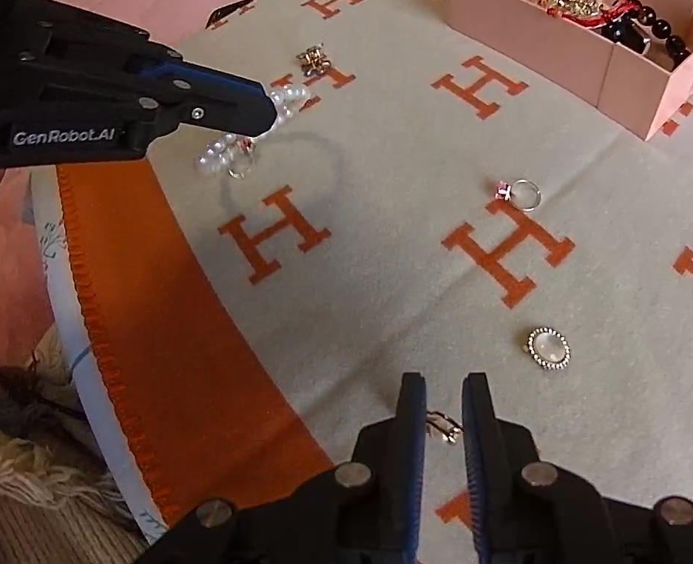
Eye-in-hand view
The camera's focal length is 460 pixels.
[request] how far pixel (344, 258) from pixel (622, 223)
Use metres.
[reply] approx 0.134 m
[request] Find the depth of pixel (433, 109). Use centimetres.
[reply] Its depth is about 24.2 cm.
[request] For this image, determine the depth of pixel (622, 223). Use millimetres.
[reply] Estimated at 184 mm.
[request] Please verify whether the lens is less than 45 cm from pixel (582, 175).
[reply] Yes
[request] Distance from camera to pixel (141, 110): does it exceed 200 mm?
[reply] No
